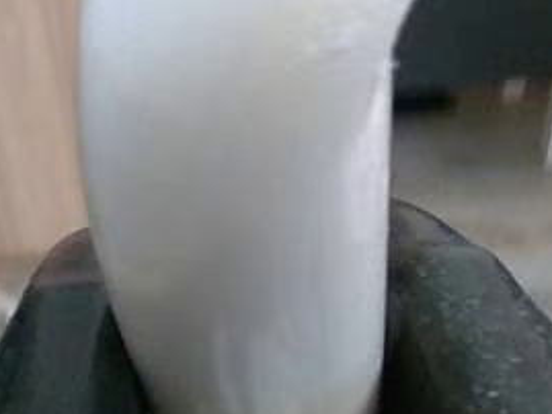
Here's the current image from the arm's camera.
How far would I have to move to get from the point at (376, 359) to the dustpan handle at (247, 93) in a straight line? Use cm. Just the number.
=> 2.4
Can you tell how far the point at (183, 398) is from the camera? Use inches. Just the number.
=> 2.6
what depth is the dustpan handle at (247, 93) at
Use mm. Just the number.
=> 63
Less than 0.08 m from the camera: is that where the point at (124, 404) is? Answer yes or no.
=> Yes
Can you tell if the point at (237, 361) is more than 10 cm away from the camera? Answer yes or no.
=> No
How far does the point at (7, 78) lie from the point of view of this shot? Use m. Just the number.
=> 1.041
